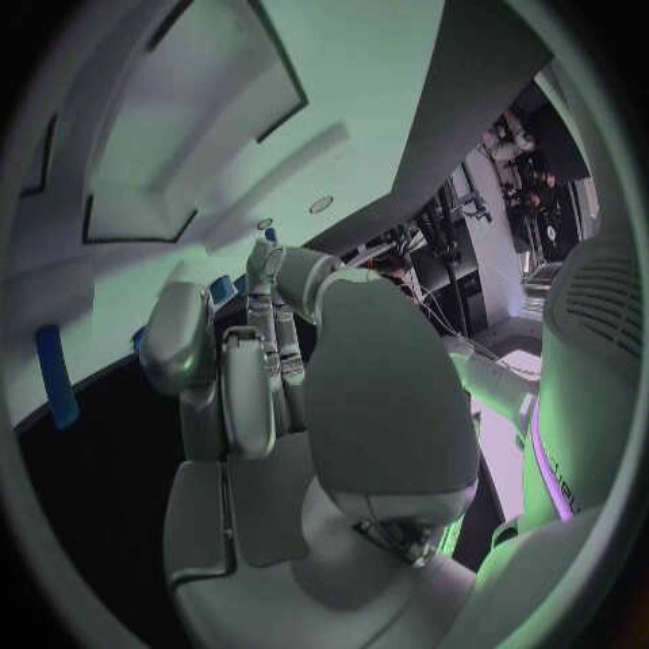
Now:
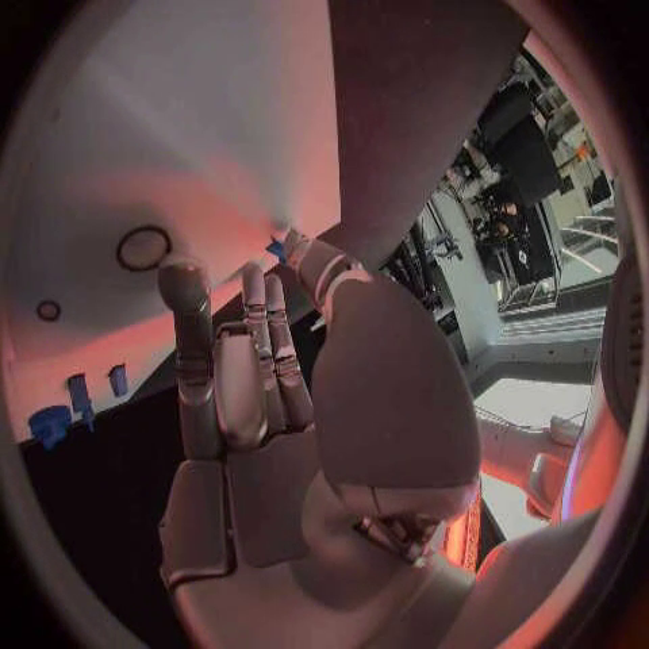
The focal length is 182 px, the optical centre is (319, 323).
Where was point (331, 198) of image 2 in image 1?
[388, 184]
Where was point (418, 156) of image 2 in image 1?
[438, 159]
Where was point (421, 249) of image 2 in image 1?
[447, 208]
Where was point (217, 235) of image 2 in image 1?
[339, 202]
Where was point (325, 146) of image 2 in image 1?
[392, 168]
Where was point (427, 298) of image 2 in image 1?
[448, 252]
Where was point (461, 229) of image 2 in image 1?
[492, 191]
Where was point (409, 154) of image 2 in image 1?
[432, 160]
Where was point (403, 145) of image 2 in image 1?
[429, 158]
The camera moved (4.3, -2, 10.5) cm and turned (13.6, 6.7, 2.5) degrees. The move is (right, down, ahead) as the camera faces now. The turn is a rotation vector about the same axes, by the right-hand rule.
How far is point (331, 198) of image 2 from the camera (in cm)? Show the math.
Match in image 1: (388, 184)
Lens distortion: too large to triangulate
Estimated depth: about 10.4 cm
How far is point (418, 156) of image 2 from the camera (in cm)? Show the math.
Match in image 1: (438, 159)
Lens distortion: too large to triangulate
Estimated depth: about 10.4 cm
